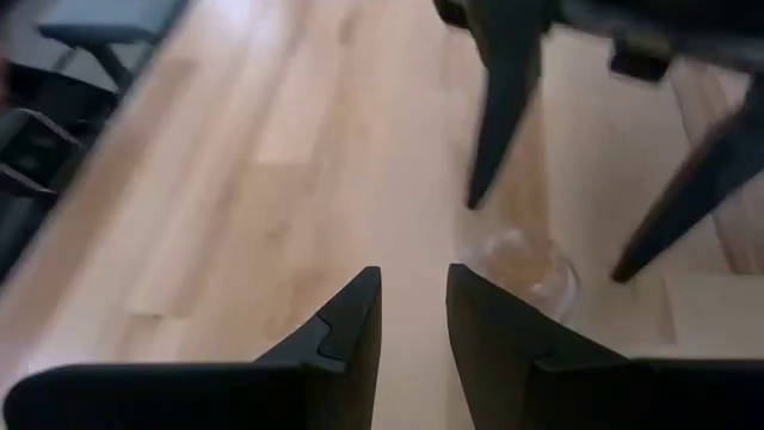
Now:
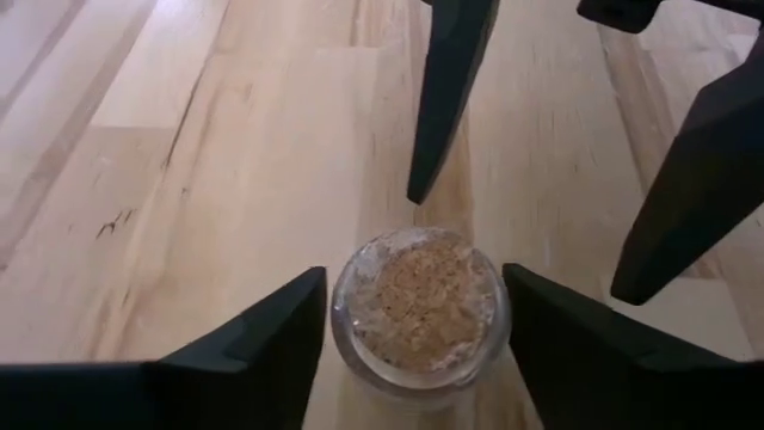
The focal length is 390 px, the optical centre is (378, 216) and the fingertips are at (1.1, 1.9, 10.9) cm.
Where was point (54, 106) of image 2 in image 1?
[226, 150]
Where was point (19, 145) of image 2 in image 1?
[208, 180]
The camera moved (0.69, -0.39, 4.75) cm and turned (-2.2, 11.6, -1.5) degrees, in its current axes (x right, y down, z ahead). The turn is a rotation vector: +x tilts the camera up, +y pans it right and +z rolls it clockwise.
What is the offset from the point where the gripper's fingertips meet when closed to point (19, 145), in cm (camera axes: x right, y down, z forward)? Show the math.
Match in image 1: (208, 180)
Lens distortion: small
Without the rotation = (208, 180) rotated by (2.2, -11.6, 1.5) degrees = (104, 153)
Disparity in x = 104 - 19 = 85 px
Pixels from centre = 104 - 378 = -274 px
Depth = (focal length * move right - pixels from centre * move ahead) / disparity = (390 * 0.69 - (-274) * 4.75) / 85 = (269.1 - (-1301.5)) / 85 = 1570.6 / 85 = 18.5 cm
Right of the camera ~ -17.3 cm
Down from the camera ~ -3.4 cm
Offset = (right, down, depth) - fingertips = (-17.3, -3.4, 18.5) - (1.1, 1.9, 10.9) = (-18.4, -5.3, 7.6) cm
Between the fingers? no
